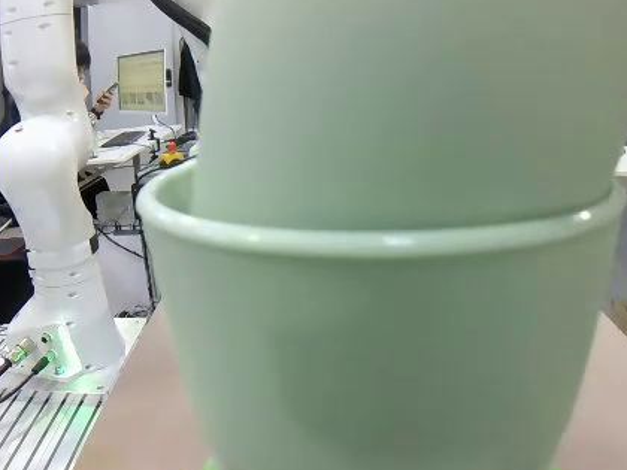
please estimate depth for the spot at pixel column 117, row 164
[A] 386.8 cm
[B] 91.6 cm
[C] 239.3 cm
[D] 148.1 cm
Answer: [C]
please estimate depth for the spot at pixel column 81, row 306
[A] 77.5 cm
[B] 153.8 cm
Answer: [A]
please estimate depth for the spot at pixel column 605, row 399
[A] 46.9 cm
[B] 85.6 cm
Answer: [A]
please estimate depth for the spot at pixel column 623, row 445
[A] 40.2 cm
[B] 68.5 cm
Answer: [A]
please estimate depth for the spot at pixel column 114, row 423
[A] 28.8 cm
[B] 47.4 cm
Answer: [B]
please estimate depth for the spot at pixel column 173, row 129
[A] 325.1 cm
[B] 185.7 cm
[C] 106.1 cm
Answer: [A]
